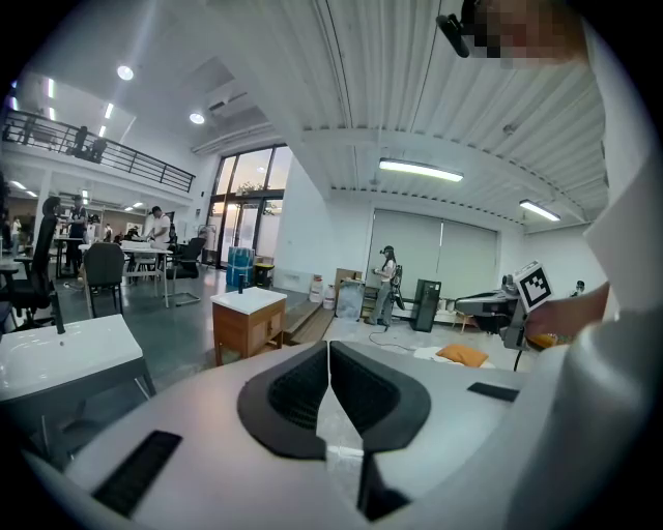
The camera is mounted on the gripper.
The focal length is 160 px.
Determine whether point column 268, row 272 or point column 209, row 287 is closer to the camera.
point column 209, row 287
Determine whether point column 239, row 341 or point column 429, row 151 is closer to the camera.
point column 239, row 341
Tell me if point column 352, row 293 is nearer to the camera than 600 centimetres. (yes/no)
yes
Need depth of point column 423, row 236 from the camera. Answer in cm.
341 centimetres
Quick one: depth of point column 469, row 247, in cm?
315 centimetres
